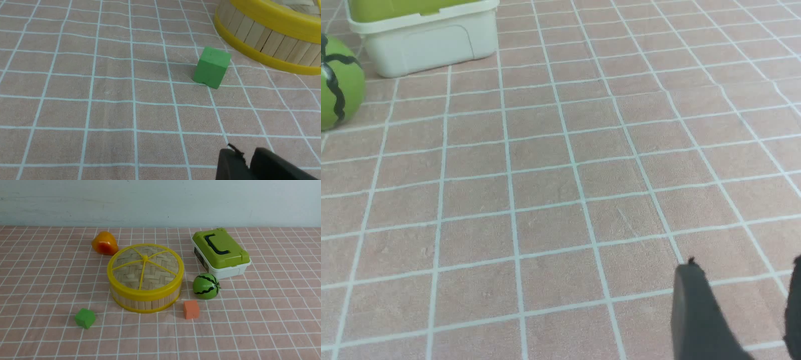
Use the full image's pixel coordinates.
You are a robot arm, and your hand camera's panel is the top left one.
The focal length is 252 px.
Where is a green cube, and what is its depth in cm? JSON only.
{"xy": [211, 67], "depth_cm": 30.9}
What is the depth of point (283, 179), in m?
0.091
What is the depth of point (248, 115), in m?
0.302
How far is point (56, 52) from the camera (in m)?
0.324
